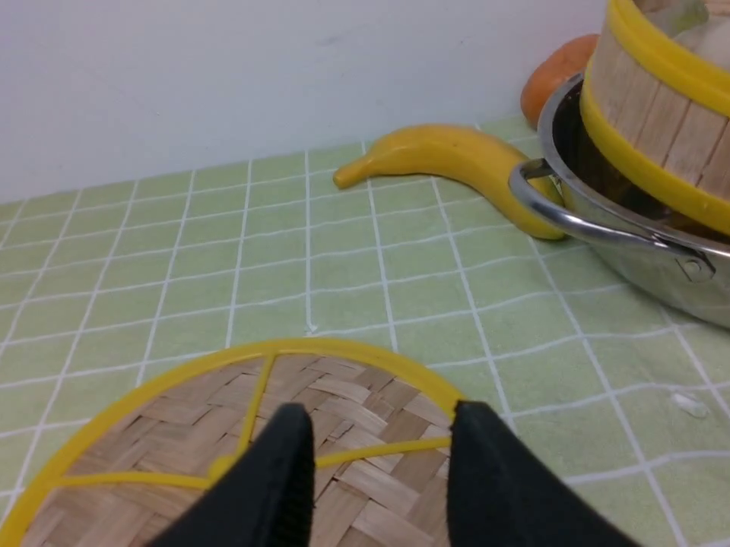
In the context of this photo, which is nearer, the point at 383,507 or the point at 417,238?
the point at 383,507

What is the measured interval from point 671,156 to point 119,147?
0.40 metres

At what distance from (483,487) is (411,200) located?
15.60 inches

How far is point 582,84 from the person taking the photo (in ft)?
1.31

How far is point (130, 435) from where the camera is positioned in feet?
1.07

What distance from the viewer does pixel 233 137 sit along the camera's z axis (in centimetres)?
54.0

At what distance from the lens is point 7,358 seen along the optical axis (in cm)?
39.3

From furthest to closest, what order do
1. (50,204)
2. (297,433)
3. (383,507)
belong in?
(50,204)
(383,507)
(297,433)

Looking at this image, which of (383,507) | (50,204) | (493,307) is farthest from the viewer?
(50,204)

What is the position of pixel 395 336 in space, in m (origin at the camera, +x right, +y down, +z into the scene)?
(0.017, 0.034, 0.369)

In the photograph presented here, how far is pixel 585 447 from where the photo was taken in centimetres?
29.7

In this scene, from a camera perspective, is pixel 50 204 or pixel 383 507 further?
pixel 50 204

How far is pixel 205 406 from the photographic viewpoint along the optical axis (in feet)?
1.10

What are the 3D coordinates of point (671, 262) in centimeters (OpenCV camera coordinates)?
(13.1, -0.5, 29.4)

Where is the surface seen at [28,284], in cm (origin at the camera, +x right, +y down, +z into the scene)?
(-21.9, 0.7, 45.0)

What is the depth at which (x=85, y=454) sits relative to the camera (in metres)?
0.32

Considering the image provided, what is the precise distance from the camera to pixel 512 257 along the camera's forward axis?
0.41 meters

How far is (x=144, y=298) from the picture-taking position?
1.390ft

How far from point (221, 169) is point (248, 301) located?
0.586 feet

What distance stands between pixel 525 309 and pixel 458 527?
0.908 feet

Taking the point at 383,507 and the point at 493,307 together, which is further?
the point at 493,307

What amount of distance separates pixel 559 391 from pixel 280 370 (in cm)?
13.8

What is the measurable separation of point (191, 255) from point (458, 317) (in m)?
0.19
